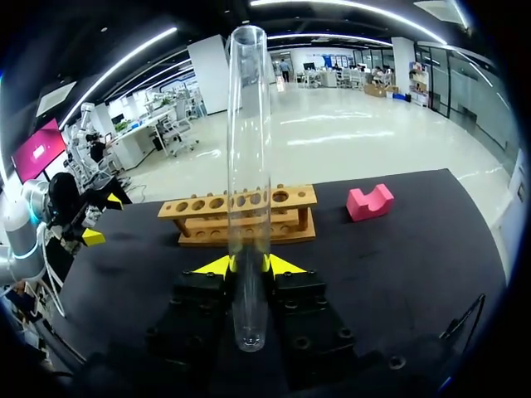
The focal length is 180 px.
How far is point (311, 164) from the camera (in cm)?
183.7
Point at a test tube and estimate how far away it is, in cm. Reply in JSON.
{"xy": [250, 166], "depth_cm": 8.2}
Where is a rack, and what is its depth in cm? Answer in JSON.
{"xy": [217, 203], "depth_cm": 25.2}
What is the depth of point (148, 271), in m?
0.262
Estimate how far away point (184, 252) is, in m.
0.288
